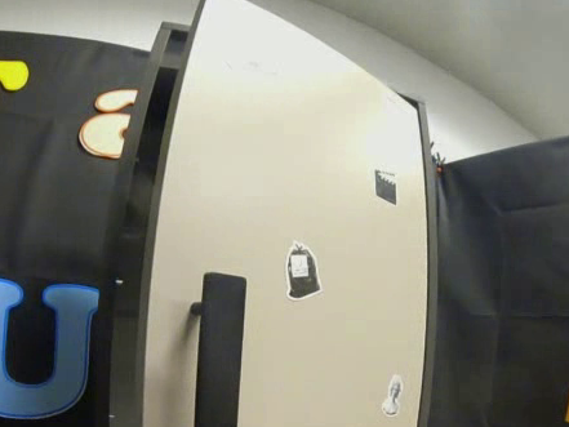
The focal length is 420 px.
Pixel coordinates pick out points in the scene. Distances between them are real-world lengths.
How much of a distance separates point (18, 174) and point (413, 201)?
74.9cm

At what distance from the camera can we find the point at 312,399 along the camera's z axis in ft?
0.975

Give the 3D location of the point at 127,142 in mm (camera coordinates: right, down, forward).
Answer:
(-153, -87, 390)

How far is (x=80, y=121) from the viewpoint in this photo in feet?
2.799

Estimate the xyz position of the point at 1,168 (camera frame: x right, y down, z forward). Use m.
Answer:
(-0.577, -0.148, 0.723)

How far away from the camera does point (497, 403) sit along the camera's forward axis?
1.006 meters

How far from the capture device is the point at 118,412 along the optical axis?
0.298m

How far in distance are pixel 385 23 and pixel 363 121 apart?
6.711 feet

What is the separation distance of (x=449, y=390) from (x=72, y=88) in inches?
57.63

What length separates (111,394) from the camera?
30.1 centimetres

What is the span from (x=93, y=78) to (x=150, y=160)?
0.689m

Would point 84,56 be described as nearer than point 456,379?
Yes

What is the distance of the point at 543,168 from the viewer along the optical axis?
123.7cm

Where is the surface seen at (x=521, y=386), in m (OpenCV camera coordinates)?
(0.722, 0.524, 0.978)

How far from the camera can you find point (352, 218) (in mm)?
390

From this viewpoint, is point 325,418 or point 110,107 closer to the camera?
point 325,418

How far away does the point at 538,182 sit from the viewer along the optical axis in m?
1.231

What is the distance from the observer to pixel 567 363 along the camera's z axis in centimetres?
90.3

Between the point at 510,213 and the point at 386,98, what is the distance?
39.43 inches

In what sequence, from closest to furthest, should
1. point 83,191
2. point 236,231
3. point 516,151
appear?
point 236,231
point 83,191
point 516,151

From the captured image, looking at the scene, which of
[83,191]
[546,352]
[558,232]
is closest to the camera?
[83,191]

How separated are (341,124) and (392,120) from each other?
0.128 m

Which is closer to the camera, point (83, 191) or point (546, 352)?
point (83, 191)
